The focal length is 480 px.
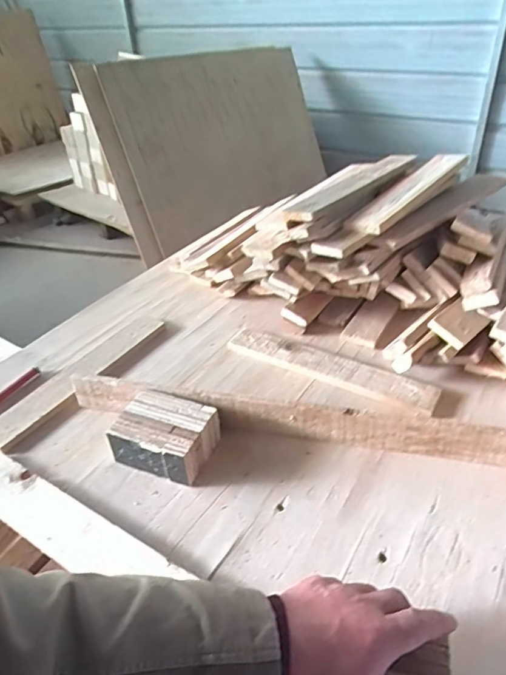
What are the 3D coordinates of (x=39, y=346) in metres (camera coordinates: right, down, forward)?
(-0.406, 0.018, 0.912)

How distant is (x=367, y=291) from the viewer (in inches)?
34.53

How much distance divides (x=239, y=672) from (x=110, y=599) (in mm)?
100

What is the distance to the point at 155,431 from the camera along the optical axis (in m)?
0.623

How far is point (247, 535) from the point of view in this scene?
1.839 feet

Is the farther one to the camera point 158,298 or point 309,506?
point 158,298

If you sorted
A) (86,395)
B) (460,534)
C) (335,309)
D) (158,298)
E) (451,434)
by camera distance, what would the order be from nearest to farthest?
(460,534)
(451,434)
(86,395)
(335,309)
(158,298)

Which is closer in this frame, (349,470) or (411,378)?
(349,470)

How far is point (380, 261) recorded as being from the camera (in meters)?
0.793

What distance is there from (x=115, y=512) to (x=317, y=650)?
1.107ft

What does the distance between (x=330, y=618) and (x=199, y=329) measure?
632 millimetres

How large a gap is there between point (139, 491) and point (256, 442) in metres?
0.169

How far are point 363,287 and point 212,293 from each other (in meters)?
0.335

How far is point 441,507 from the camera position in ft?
1.873

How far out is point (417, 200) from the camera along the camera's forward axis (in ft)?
2.649

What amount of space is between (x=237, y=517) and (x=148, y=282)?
26.33 inches

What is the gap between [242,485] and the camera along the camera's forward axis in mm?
619

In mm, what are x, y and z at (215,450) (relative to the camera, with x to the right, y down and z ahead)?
(-52, 157, 671)

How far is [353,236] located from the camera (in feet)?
2.477

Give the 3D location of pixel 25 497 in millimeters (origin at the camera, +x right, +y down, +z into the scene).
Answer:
(-287, 202, 609)

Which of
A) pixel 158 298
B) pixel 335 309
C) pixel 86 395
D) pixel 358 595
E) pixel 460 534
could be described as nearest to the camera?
pixel 358 595

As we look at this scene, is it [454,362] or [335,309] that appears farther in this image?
[335,309]

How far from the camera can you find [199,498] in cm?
60.7
